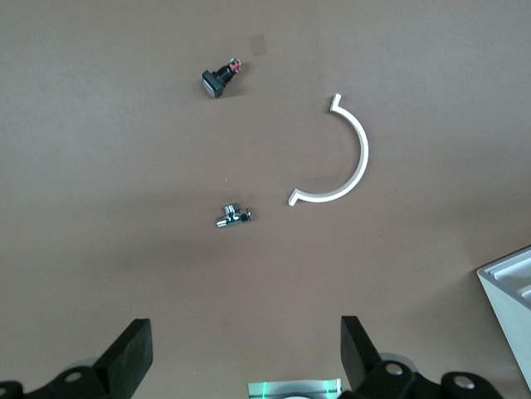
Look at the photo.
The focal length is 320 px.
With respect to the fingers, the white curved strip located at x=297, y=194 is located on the right.
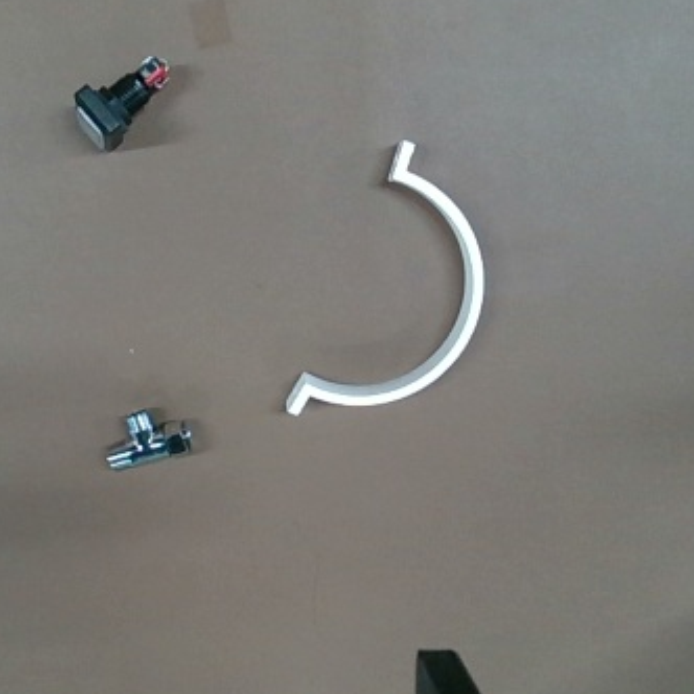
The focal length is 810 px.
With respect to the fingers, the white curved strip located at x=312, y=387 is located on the right.
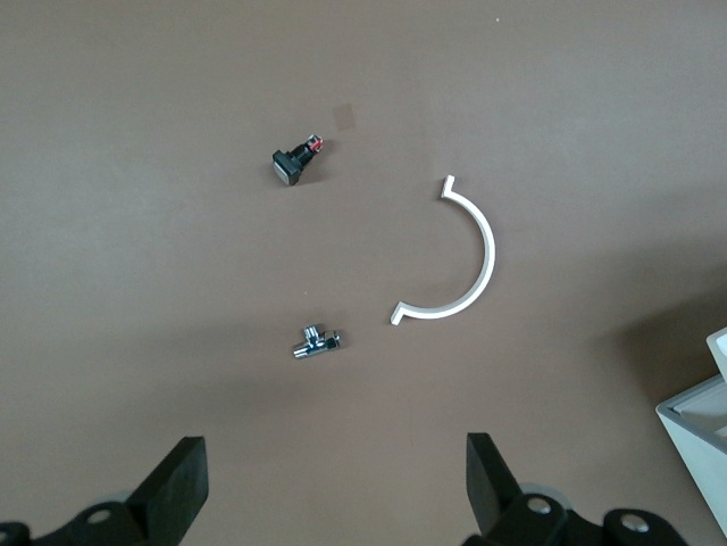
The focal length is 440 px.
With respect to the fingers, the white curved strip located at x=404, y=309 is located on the right.
